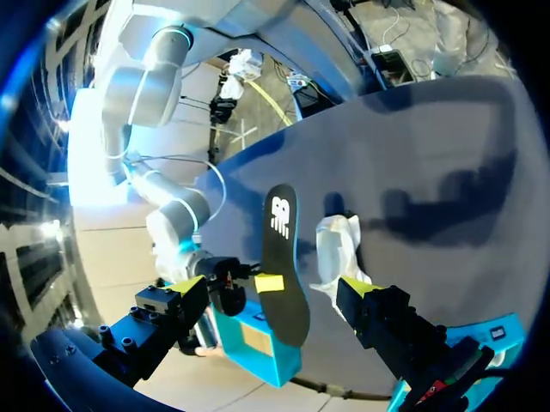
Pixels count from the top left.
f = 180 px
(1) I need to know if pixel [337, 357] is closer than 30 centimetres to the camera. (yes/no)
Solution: no
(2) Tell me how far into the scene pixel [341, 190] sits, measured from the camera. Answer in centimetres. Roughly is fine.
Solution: In camera coordinates, pixel [341, 190] has a depth of 46 centimetres.
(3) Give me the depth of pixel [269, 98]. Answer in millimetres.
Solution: From where the picture was taken, pixel [269, 98] is about 1654 millimetres away.
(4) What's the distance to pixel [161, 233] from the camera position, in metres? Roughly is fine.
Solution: Pixel [161, 233] is at a depth of 0.36 metres.
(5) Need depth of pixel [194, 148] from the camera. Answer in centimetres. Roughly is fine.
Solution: Pixel [194, 148] has a depth from the camera of 212 centimetres.
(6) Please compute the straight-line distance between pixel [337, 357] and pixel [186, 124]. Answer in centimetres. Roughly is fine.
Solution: distance from pixel [337, 357] to pixel [186, 124] is roughly 260 centimetres
